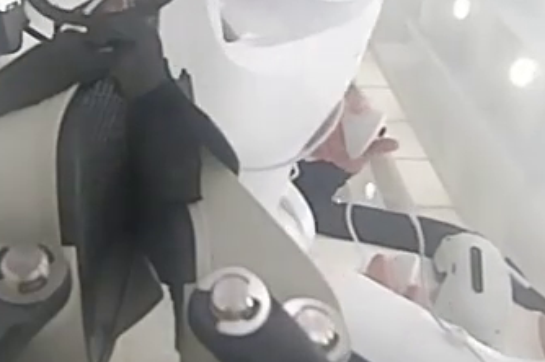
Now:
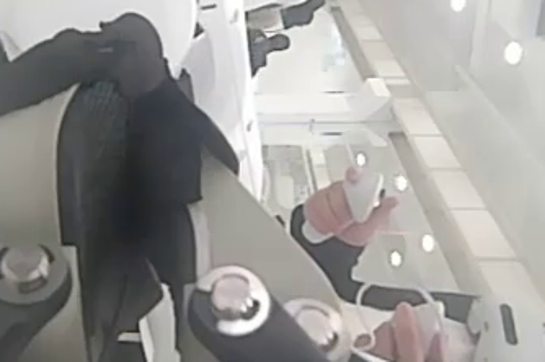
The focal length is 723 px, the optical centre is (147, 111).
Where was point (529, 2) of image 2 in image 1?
out of view
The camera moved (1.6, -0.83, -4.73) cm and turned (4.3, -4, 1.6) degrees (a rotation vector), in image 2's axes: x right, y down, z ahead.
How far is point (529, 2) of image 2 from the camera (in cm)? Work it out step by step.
In image 1: out of view, so can't triangulate
Depth by eye ≈ 578.3 cm
